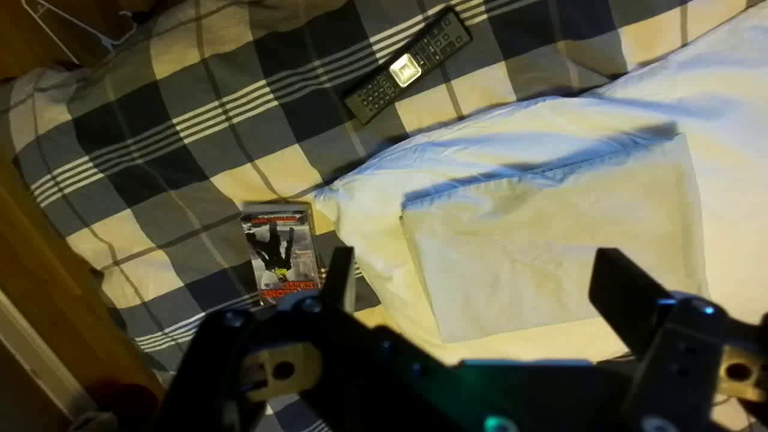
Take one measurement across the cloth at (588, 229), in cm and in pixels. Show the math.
Physical size ≈ 36.7 cm
Edge pixels: (415, 267), (699, 206)
Size in the image = √((699 − 415)² + (267 − 206)²) = 290 px
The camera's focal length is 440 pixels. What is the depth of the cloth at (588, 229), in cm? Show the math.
Distance = focal length × physical size ÷ size in the image = 440 × 36.7 ÷ 290 = 55.7 cm
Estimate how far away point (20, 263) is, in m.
1.471
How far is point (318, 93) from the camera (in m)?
0.620
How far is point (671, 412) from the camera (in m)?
0.072
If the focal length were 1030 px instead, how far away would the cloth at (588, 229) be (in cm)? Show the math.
Distance = focal length × physical size ÷ size in the image = 1030 × 36.7 ÷ 290 = 130.3 cm
